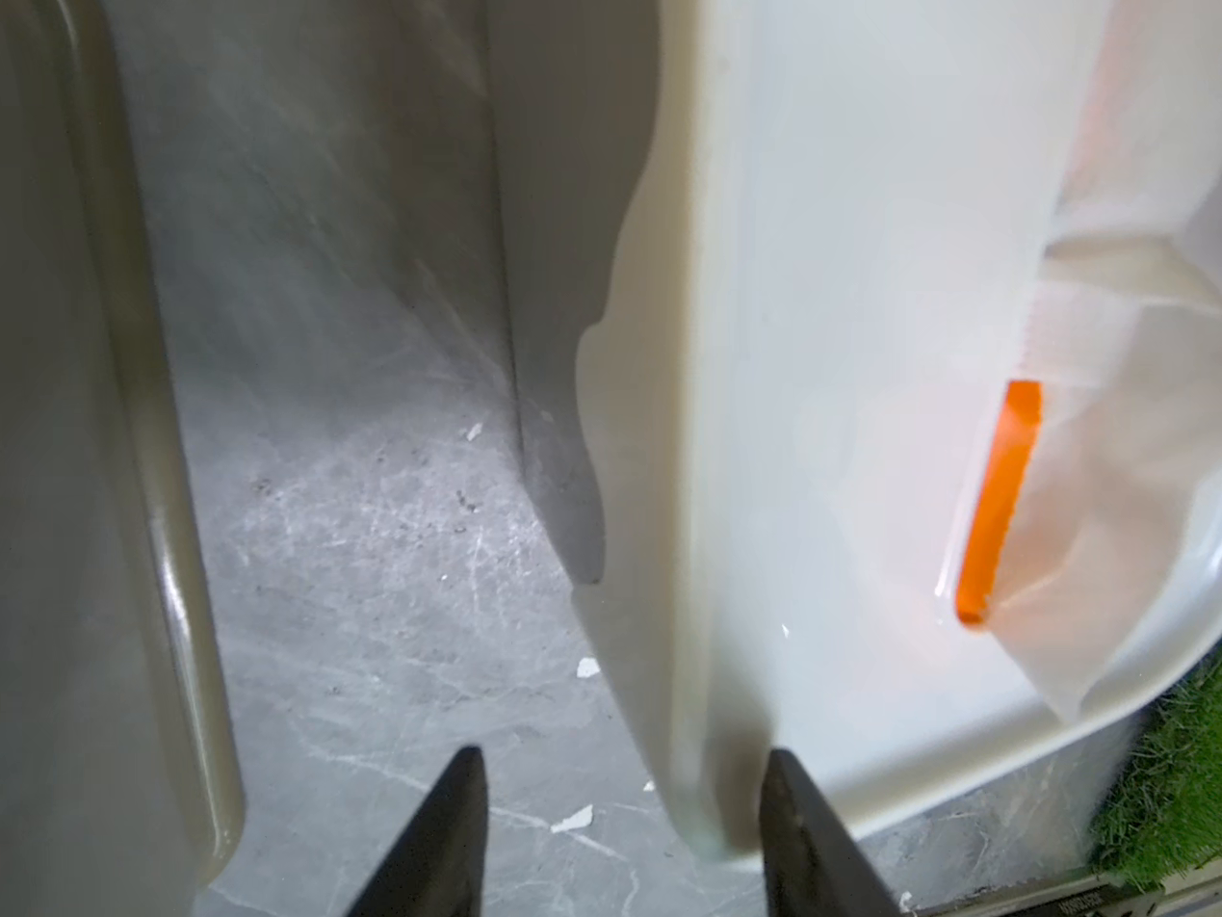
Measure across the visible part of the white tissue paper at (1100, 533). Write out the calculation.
Physical size: about 6.4 cm
Edges: (1054, 711), (1174, 249)
Size in the image = sqrt((1174 - 1054)^2 + (711 - 249)^2) = 477 px
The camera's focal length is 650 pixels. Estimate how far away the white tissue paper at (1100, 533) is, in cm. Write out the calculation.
Depth = focal length * physical size / size in the image = 650 * 6.4 / 477 = 8.7 cm
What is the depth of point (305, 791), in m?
0.164
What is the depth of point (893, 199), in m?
0.066
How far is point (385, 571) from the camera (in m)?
0.155
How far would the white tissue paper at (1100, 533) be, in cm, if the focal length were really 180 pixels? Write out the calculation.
Depth = focal length * physical size / size in the image = 180 * 6.4 / 477 = 2.4 cm
